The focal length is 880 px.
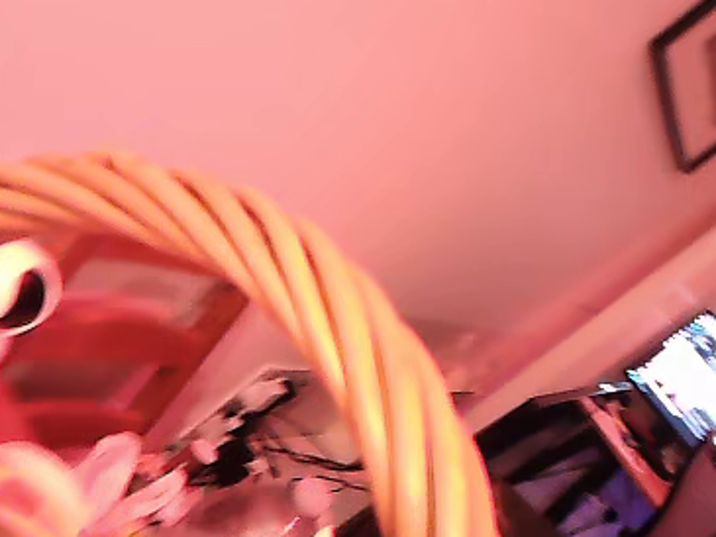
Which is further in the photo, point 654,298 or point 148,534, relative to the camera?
point 654,298

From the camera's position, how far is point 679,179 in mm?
1866

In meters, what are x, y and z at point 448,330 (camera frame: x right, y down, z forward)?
(0.194, 0.133, 1.891)

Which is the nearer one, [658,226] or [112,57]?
[112,57]

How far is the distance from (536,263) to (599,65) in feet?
2.14

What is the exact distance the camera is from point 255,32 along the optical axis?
80.3cm

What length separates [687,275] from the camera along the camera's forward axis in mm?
2367

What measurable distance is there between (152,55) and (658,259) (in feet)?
6.15

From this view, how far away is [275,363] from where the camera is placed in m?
1.54

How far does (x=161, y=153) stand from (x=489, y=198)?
0.68 meters

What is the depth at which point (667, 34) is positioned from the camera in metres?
1.25

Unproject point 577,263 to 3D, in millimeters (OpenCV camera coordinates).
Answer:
(500, -12, 1991)

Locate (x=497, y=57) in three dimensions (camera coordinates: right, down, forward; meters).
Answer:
(0.168, -0.254, 1.075)

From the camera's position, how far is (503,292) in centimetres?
186.7

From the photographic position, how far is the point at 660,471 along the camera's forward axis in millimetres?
3048

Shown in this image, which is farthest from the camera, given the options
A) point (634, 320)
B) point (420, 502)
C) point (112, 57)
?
point (634, 320)

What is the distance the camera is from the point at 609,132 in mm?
1461

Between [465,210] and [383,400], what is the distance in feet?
4.36

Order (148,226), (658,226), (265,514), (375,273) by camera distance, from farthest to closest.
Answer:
(658,226)
(375,273)
(265,514)
(148,226)

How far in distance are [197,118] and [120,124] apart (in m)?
0.08

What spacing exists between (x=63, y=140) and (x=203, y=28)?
151 mm

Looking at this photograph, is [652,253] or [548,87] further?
[652,253]

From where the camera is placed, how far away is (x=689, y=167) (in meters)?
1.84
